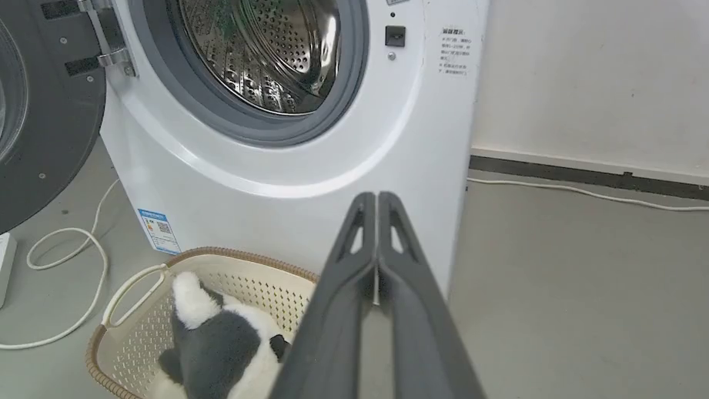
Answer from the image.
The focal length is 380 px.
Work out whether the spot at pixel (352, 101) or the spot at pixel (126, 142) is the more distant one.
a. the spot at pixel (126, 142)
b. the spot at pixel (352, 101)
a
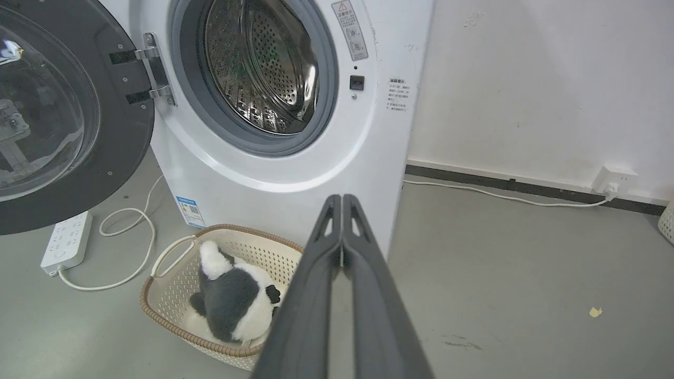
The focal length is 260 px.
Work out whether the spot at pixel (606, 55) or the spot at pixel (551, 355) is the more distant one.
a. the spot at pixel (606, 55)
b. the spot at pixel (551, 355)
a
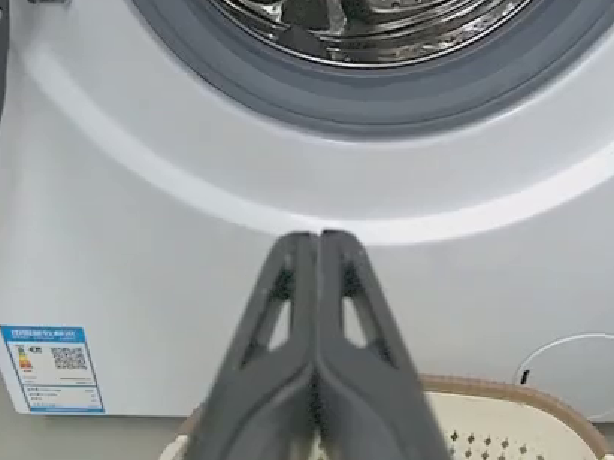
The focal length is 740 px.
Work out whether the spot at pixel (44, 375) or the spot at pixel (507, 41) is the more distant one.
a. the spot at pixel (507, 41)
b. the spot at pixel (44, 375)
b
